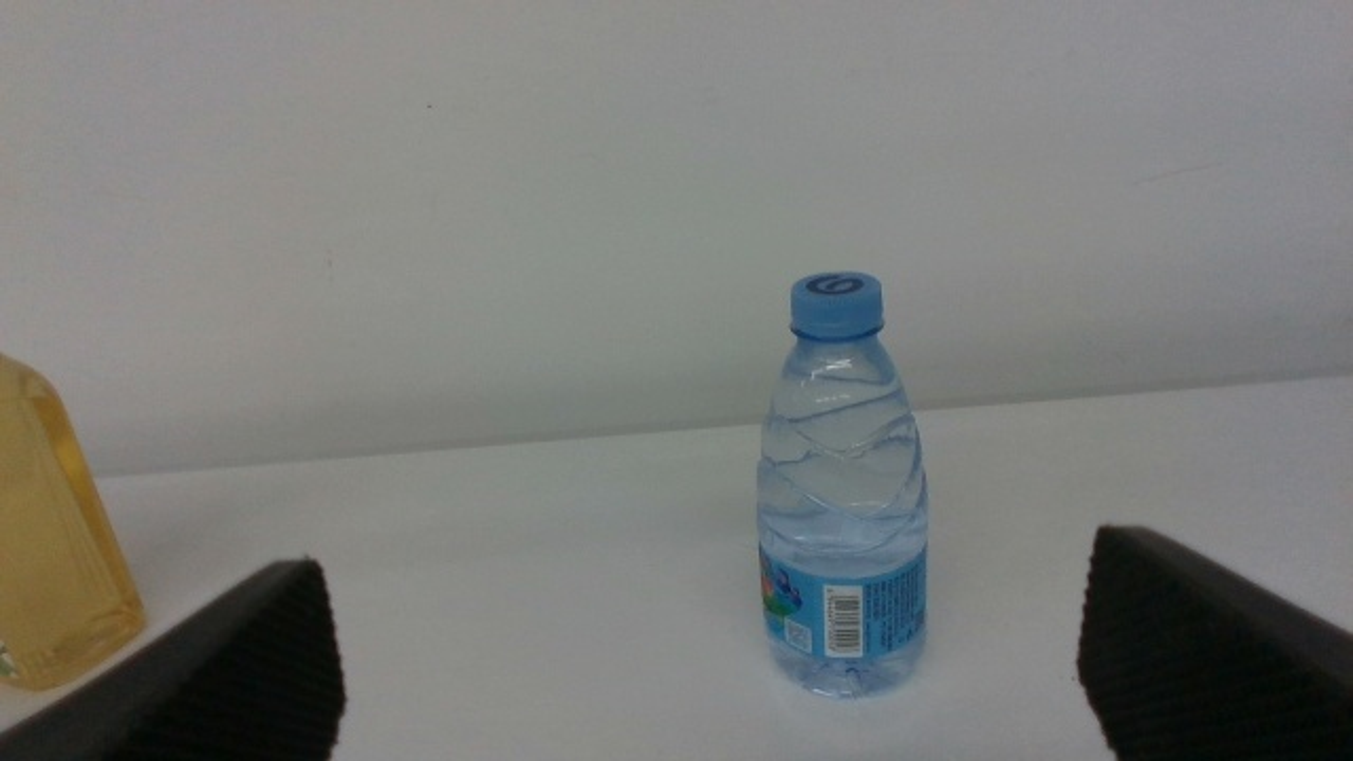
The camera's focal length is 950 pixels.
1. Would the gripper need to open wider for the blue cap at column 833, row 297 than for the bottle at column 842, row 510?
No.
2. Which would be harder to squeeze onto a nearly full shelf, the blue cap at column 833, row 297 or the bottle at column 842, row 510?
The bottle.
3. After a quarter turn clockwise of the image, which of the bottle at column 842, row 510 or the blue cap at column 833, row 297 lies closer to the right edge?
The blue cap.
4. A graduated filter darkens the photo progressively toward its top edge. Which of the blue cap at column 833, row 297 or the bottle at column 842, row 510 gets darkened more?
The blue cap.
